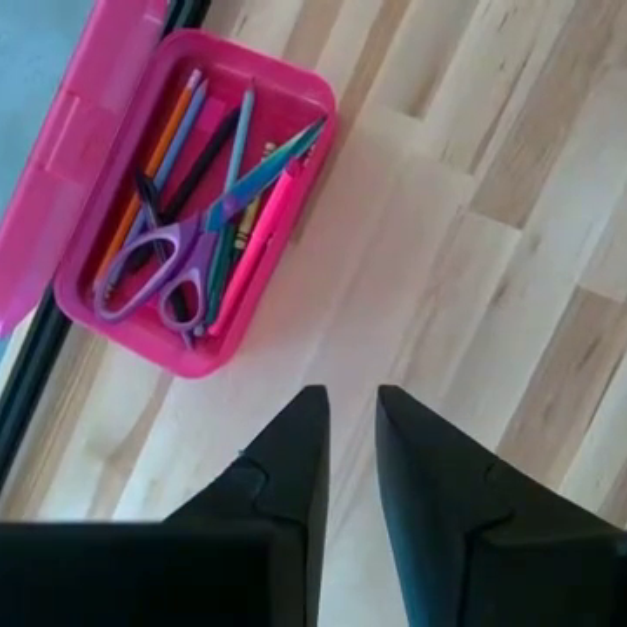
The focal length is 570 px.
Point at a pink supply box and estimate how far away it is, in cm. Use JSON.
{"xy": [131, 68], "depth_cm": 29.1}
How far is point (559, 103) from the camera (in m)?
0.366
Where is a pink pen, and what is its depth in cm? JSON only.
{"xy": [274, 208], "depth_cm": 39.3}
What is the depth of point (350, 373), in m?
0.389
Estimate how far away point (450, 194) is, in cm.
37.9
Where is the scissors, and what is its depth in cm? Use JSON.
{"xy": [188, 235], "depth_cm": 39.6}
